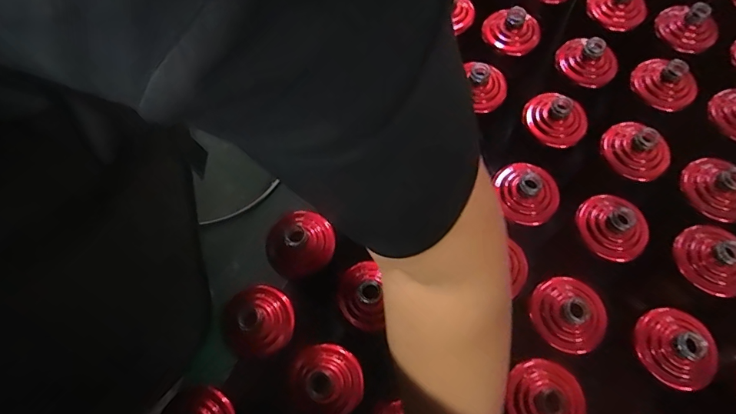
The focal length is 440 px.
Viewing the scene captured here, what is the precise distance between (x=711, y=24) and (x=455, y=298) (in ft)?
2.049

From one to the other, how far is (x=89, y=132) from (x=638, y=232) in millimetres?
553

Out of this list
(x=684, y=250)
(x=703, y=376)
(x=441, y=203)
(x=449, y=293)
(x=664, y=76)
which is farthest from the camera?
(x=664, y=76)

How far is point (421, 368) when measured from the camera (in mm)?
268

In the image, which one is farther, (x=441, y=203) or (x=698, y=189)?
(x=698, y=189)

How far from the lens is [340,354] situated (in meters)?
0.463

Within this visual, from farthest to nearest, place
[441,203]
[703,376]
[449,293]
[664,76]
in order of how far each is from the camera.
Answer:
[664,76] → [703,376] → [449,293] → [441,203]

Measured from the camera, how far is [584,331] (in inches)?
18.42

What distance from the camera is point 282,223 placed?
50.4 centimetres

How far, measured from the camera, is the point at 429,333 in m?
0.256

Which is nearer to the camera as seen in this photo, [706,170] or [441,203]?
[441,203]

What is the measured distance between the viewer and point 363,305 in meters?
0.474

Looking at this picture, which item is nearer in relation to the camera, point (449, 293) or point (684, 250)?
point (449, 293)

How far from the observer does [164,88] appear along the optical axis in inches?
4.57

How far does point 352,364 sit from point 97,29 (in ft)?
1.348

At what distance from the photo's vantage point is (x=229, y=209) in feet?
2.815

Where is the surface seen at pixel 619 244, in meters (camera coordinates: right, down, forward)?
(0.283, 0.042, 0.493)

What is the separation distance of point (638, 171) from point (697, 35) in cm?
24.4

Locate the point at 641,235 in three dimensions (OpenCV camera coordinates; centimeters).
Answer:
(31.5, 3.3, 50.3)

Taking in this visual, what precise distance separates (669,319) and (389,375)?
32.1 centimetres

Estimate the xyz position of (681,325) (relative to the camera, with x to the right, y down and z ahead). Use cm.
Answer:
(32.8, 12.4, 45.8)

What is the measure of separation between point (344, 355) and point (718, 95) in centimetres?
58.6

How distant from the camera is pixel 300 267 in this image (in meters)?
0.514
